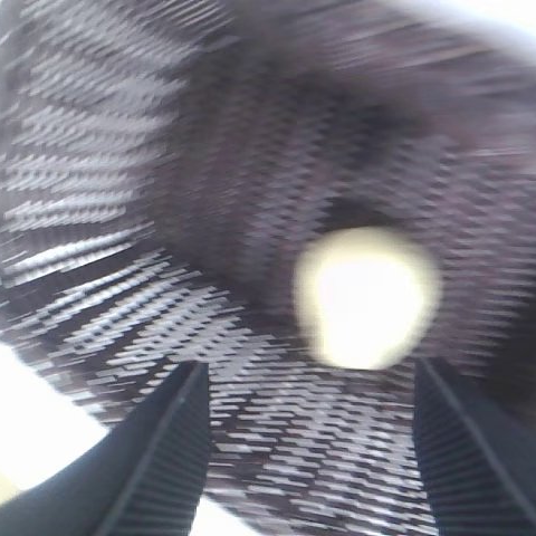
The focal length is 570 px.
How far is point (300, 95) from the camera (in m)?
0.256
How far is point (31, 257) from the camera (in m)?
0.249
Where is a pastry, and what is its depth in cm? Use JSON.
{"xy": [364, 295], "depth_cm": 26.1}
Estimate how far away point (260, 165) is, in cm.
26.8
